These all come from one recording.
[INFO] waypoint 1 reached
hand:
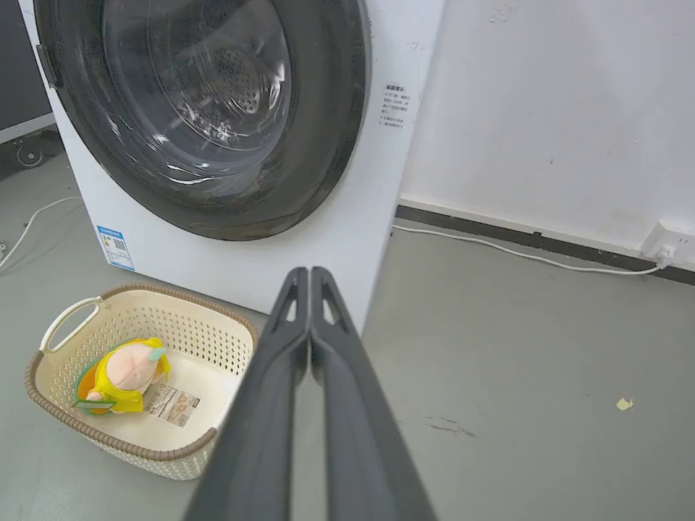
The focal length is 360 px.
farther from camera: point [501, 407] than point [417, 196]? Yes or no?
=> no
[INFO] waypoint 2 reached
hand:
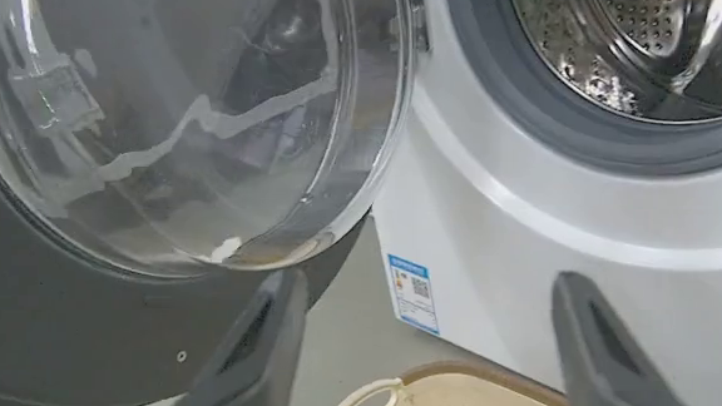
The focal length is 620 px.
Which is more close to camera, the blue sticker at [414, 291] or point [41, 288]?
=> Point [41, 288] is closer to the camera.
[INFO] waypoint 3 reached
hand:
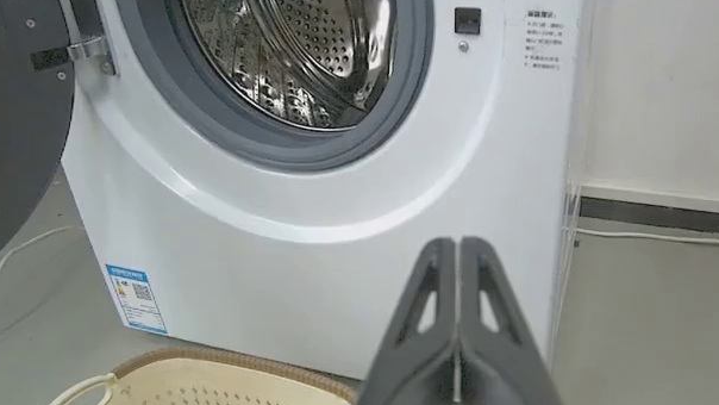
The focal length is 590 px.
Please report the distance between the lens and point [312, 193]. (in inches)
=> Point [312, 193] sits about 25.7 in away.
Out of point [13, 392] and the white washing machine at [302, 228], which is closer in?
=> It's the white washing machine at [302, 228].
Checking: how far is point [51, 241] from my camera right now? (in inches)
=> Depth: 48.0 in.
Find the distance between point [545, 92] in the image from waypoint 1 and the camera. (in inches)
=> Close to 33.5 in.
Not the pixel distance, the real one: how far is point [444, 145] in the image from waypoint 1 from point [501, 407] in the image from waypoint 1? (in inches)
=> It comes to 25.2 in.
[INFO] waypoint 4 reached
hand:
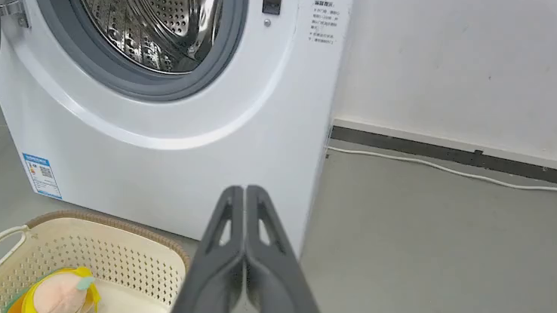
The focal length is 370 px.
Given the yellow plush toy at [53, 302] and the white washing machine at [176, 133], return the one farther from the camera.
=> My answer is the white washing machine.
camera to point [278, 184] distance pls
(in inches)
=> It's 23.2 in away.
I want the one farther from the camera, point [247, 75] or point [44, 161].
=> Looks like point [44, 161].
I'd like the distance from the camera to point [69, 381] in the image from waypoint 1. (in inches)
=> 19.5 in or so.
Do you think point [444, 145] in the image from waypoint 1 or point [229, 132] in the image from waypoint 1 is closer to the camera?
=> Point [229, 132] in the image from waypoint 1 is nearer the lens.
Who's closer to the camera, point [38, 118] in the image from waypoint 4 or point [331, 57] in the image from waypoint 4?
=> Going with point [331, 57] in the image from waypoint 4.
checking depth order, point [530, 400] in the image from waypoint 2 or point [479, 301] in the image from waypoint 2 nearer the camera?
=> point [530, 400] in the image from waypoint 2
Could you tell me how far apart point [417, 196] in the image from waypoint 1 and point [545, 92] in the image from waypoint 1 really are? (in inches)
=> That's roughly 15.1 in.
